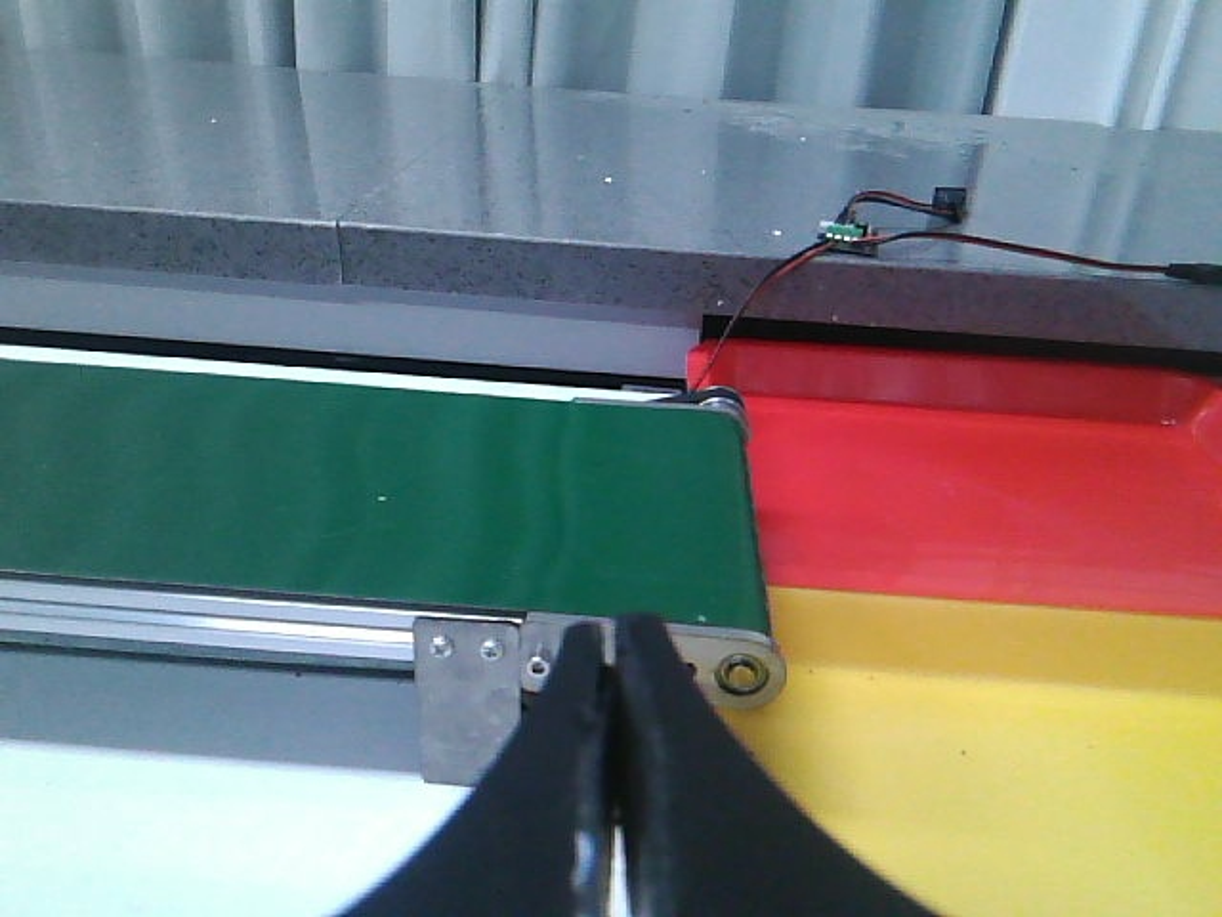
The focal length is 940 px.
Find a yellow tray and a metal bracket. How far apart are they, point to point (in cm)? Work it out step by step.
Yellow tray: pixel (1016, 759), depth: about 33.5 cm
Metal bracket: pixel (468, 682), depth: about 29.6 cm
Gap across the image: about 19.2 cm
Depth gap = 33.5 - 29.6 = 3.9 cm
Distance = sqrt(gap across the image^2 + depth gap^2) = sqrt(19.2^2 + 3.9^2) = 19.6 cm
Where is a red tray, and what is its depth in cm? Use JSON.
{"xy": [999, 478], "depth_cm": 51.1}
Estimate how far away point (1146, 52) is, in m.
1.055
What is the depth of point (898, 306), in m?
0.548
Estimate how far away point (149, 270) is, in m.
0.577
